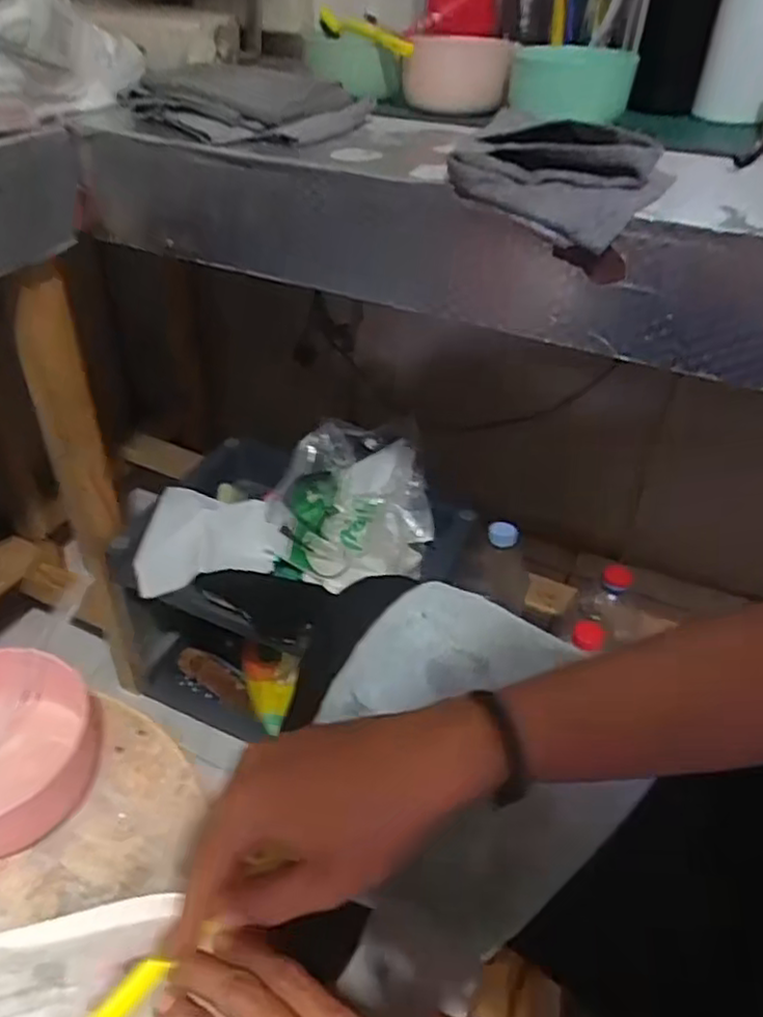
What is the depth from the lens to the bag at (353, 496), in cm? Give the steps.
Edges: (334, 420), (334, 592)
True size across the view ≈ 21.5 cm
Size in the image = 592 - 420 = 172 px
Focal length ≈ 720 px
Distance = focal length · true size / size in the image = 720 · 21.5 / 172 = 90.0 cm
